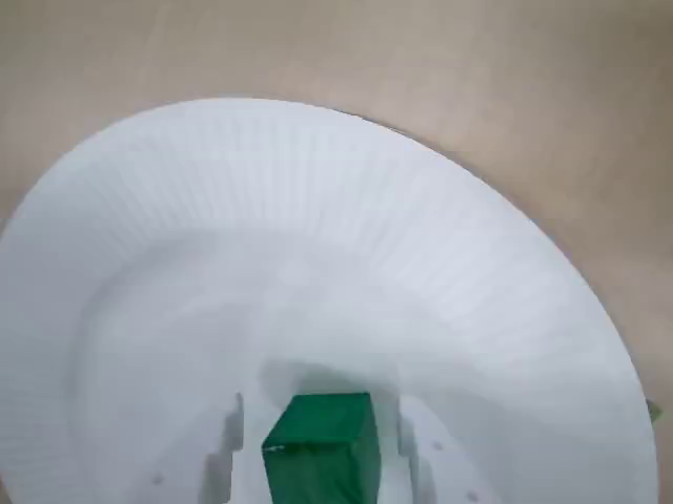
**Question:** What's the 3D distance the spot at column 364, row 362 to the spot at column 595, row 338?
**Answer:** 5.3 centimetres.

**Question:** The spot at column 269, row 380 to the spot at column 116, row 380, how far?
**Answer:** 5.5 centimetres.

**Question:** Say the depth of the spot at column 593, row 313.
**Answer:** 7.4 centimetres.

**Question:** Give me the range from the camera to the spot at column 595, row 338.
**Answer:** 7.5 centimetres.

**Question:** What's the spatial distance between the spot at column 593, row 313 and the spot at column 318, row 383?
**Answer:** 6.9 centimetres.

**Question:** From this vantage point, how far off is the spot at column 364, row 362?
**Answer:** 10.3 centimetres.

